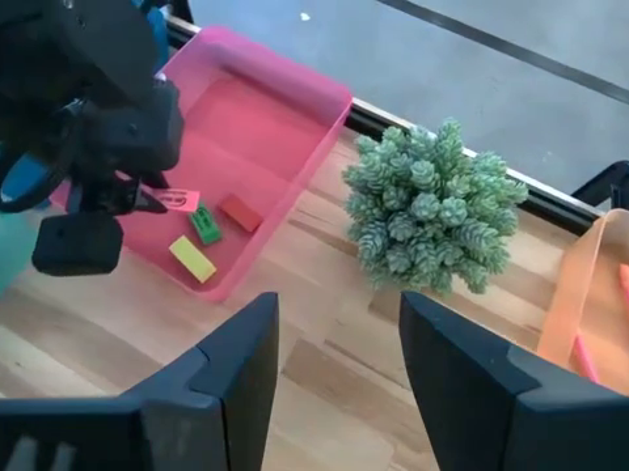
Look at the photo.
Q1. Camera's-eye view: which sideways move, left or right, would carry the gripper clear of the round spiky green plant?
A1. left

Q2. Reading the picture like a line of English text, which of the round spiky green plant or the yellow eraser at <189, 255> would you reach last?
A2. the round spiky green plant

